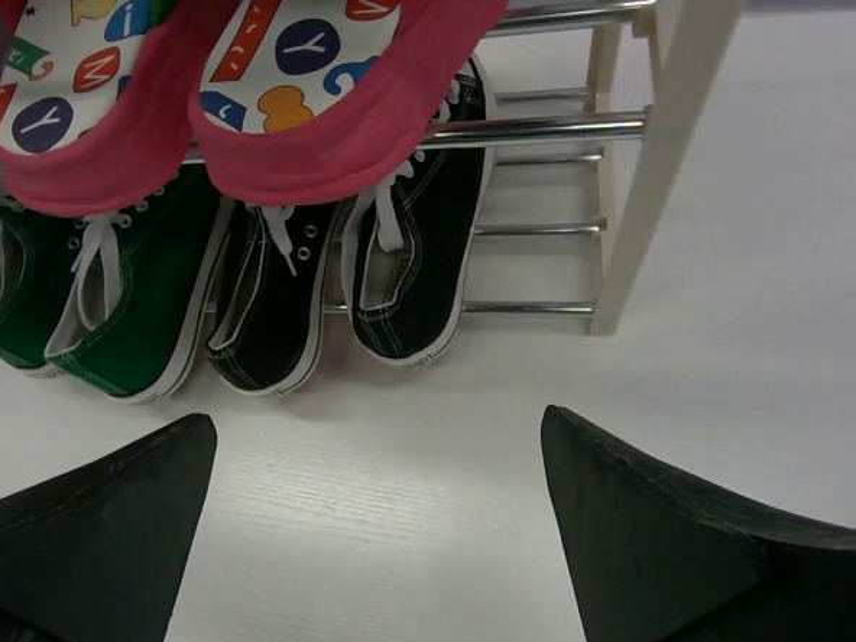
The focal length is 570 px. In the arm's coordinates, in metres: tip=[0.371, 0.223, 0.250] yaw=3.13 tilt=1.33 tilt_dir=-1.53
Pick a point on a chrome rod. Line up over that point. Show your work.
Chrome rod: at (587, 126)
Spot straight below the gripper: (464, 537)
Error right in the image ≈ 0.074 m
Error up in the image ≈ 0.117 m
Image right, in the arm's axes = (cos(yaw), sin(yaw)) = (cos(3.13), sin(3.13)) = (-1.000, 0.012)
Image up, in the arm's axes = (-sin(yaw), cos(yaw)) = (-0.012, -1.000)
Move = error right * image right + error up * image up = 0.074 * (-1.000, 0.012) + 0.117 * (-0.012, -1.000) = (-0.075, -0.116) m
Target = tip + move = (0.371, 0.223) + (-0.075, -0.116) = (0.296, 0.107) m
Length of the move = sqrt((-0.075)^2 + (-0.116)^2) = 0.138 m
Lined up before the move (within 0.02 m)? 0.138 >= 0.02, so no
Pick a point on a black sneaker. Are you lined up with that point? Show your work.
Black sneaker: at (263, 347)
Spot straight below the gripper: (464, 537)
Error right in the image ≈ -0.099 m
Error up in the image ≈ 0.097 m
Image right, in the arm's axes = (cos(yaw), sin(yaw)) = (cos(3.13), sin(3.13)) = (-1.000, 0.012)
Image up, in the arm's axes = (-sin(yaw), cos(yaw)) = (-0.012, -1.000)
Move = error right * image right + error up * image up = -0.099 * (-1.000, 0.012) + 0.097 * (-0.012, -1.000) = (0.098, -0.098) m
Target = tip + move = (0.371, 0.223) + (0.098, -0.098) = (0.469, 0.125) m
Length of the move = sqrt(0.098^2 + (-0.098)^2) = 0.139 m
Lined up (within 0.02 m)? 0.139 >= 0.02, so no
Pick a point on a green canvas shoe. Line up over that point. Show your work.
Green canvas shoe: at (127, 331)
Spot straight below the gripper: (464, 537)
Error right in the image ≈ -0.189 m
Error up in the image ≈ 0.117 m
Image right, in the arm's axes = (cos(yaw), sin(yaw)) = (cos(3.13), sin(3.13)) = (-1.000, 0.012)
Image up, in the arm's axes = (-sin(yaw), cos(yaw)) = (-0.012, -1.000)
Move = error right * image right + error up * image up = -0.189 * (-1.000, 0.012) + 0.117 * (-0.012, -1.000) = (0.188, -0.119) m
Target = tip + move = (0.371, 0.223) + (0.188, -0.119) = (0.559, 0.104) m
Length of the move = sqrt(0.188^2 + (-0.119)^2) = 0.222 m
Lined up before the move (within 0.02 m)? 0.222 >= 0.02, so no
